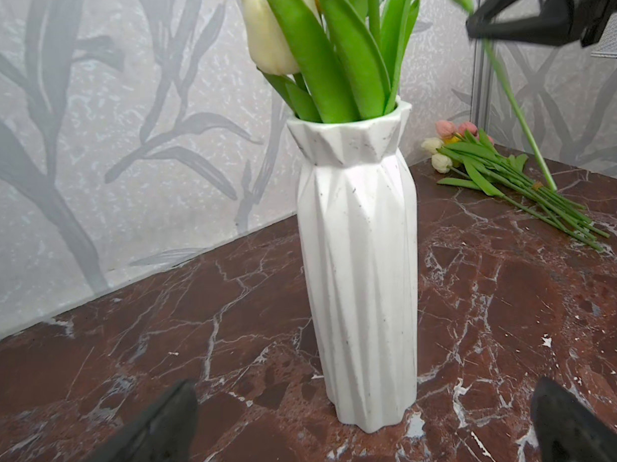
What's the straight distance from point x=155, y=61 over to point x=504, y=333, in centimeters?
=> about 51.8 cm
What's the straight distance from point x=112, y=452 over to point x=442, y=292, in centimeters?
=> about 37.2 cm
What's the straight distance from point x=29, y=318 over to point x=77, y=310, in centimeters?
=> about 7.9 cm
